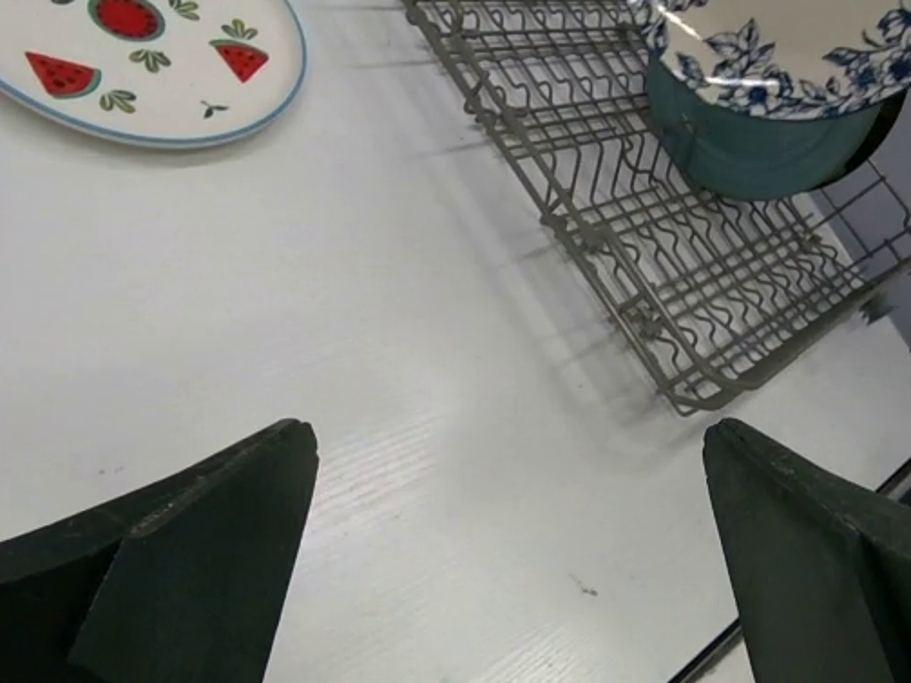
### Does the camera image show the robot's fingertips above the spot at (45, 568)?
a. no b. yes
b

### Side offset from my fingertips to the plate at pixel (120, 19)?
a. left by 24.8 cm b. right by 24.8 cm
a

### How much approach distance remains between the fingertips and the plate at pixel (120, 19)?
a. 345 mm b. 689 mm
a

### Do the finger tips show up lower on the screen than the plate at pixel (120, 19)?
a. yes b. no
a

